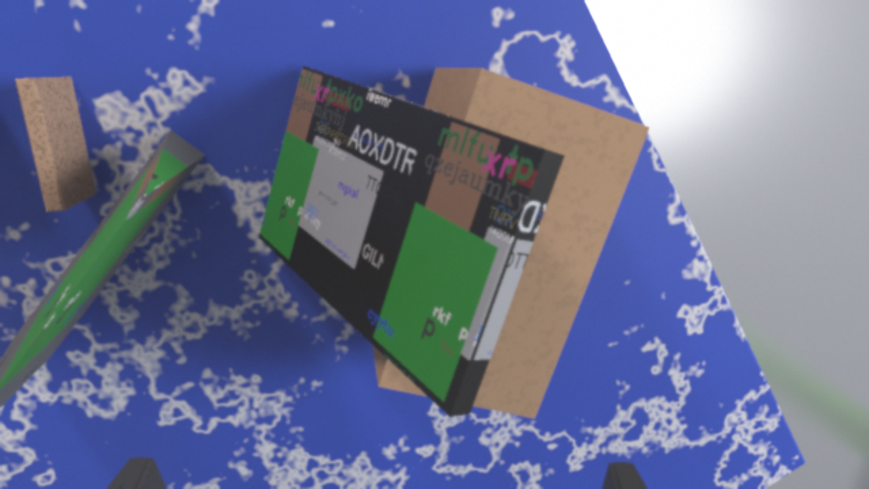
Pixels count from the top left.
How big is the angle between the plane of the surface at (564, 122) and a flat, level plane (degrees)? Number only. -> 0
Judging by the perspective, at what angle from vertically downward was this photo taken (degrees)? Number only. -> 19
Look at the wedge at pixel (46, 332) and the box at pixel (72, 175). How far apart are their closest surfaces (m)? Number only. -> 0.008
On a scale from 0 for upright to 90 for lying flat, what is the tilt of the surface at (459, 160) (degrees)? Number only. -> 29
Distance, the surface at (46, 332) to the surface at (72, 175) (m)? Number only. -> 0.074
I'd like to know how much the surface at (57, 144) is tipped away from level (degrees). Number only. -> 90
